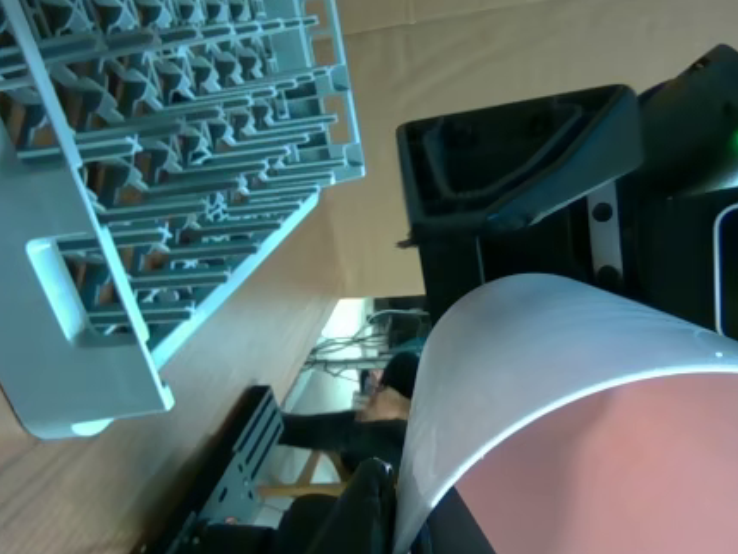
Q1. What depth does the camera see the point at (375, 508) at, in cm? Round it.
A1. 7 centimeters, roughly.

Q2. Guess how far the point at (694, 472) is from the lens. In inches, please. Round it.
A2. Roughly 4 inches from the viewpoint.

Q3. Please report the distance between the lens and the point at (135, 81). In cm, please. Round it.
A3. The camera is 43 centimeters from the point at (135, 81).

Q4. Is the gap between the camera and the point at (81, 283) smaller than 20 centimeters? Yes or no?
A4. no

